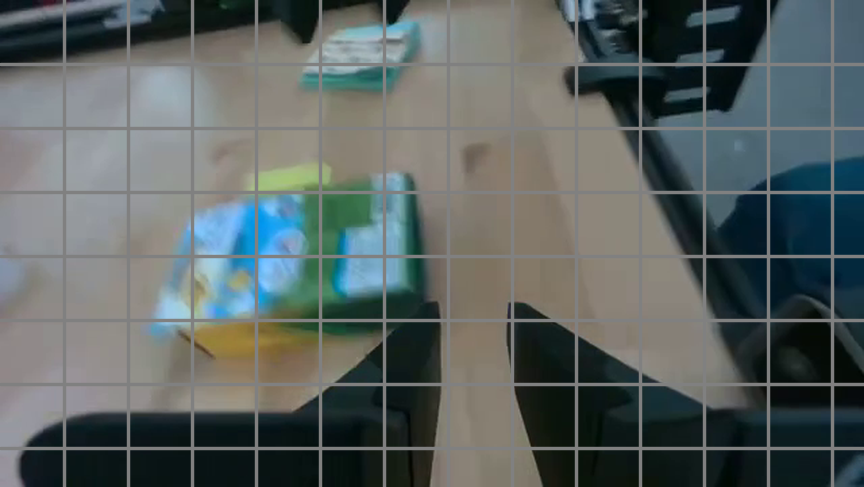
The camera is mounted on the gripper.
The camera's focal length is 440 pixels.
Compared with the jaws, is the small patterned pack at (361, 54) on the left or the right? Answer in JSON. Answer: {"estimate": "left"}
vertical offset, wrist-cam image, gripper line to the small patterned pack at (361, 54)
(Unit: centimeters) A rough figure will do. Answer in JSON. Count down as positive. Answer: {"down_cm": -8}
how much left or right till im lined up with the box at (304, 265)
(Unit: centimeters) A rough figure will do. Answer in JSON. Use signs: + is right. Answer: {"right_cm": -7}
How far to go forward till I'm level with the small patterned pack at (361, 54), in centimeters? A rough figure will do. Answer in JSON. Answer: {"estimate_cm": 28}
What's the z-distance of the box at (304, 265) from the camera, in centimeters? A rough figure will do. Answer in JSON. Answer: {"estimate_cm": 19}
